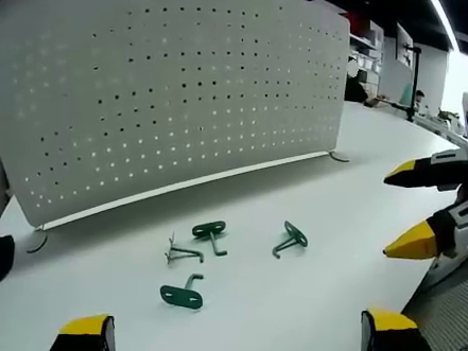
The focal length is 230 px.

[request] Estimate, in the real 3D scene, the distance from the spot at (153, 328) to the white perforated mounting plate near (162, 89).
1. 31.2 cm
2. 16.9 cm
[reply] 1.
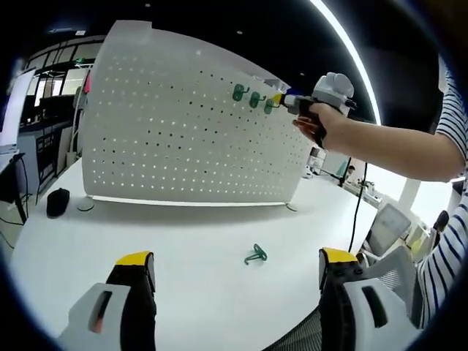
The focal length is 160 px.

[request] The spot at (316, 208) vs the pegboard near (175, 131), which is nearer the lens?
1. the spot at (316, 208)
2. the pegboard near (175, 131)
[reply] 2.
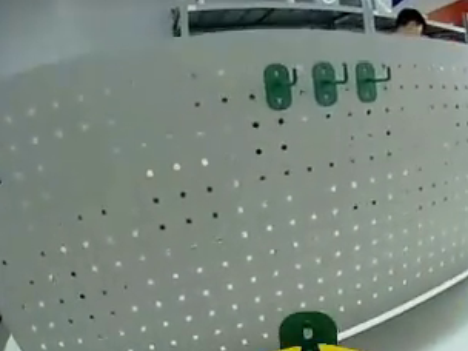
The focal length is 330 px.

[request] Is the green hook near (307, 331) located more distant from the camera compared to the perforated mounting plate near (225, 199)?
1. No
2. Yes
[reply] 1.
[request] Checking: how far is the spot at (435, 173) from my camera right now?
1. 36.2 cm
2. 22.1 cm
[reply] 1.
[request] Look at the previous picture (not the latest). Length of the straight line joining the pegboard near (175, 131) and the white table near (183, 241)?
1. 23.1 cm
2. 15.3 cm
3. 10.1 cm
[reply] 1.
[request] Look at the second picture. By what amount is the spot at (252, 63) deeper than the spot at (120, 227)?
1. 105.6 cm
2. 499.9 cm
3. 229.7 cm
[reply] 3.
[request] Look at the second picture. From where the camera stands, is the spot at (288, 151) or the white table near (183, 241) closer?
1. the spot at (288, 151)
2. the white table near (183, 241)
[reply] 2.
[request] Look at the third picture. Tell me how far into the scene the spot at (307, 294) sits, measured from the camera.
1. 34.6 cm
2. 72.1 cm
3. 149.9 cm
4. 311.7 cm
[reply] 1.
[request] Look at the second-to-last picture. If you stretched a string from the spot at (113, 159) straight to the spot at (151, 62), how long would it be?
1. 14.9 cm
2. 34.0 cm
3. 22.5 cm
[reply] 3.
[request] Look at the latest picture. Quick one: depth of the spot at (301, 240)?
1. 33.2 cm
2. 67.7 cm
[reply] 1.
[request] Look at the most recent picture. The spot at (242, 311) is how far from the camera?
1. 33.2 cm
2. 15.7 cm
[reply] 1.
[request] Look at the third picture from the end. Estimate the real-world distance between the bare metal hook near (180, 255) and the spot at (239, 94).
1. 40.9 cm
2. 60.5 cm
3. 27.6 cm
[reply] 3.
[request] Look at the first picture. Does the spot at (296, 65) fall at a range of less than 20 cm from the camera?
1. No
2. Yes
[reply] 1.
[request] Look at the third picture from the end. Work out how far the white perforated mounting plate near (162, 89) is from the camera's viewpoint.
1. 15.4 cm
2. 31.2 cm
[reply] 2.
